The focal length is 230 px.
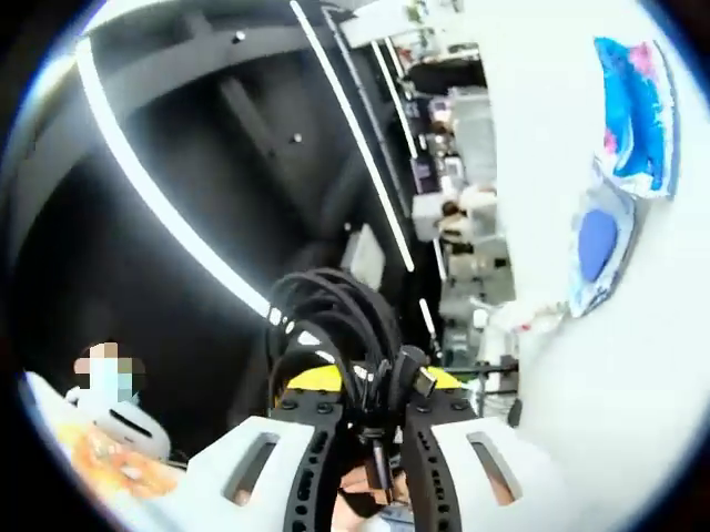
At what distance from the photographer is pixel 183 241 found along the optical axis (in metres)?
1.673

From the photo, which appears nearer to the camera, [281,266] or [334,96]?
[281,266]

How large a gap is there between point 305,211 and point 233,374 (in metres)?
2.247

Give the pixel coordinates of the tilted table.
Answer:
[632,377]

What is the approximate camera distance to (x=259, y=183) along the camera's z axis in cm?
241.2

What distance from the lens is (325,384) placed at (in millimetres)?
68

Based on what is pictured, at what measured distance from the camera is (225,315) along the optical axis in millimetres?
2184

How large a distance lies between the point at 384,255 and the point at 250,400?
316.8 centimetres

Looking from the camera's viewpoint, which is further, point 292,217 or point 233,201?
point 292,217

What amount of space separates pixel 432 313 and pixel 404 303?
0.683 meters

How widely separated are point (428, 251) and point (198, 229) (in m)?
4.277

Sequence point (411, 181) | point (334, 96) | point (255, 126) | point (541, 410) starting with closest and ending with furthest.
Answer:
point (541, 410), point (255, 126), point (334, 96), point (411, 181)

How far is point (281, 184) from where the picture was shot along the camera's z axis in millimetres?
2625

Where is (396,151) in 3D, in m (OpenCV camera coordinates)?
(0.633, -2.353, 4.725)

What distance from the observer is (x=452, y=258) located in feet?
13.681

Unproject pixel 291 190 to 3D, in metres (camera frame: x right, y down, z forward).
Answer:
(-0.957, -0.866, 2.753)

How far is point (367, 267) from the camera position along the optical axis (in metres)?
3.765

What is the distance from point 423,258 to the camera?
4.914m
